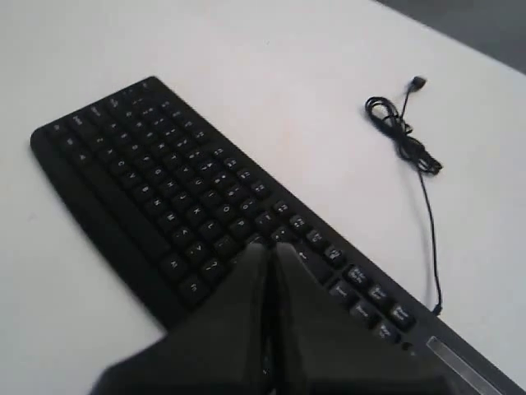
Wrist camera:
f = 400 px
1. The main key block at <149, 164>, left or right of the fingertips, and how much? No need to be exact. Use a full sentence.
The TCP must translate sideways to align with the main key block at <149, 164>, by 100mm to the left.
2. Find the distance between the main key block at <149, 164> and the camera. No need to be exact. Use a full sentence.
Looking through the camera, the main key block at <149, 164> is about 362mm away.
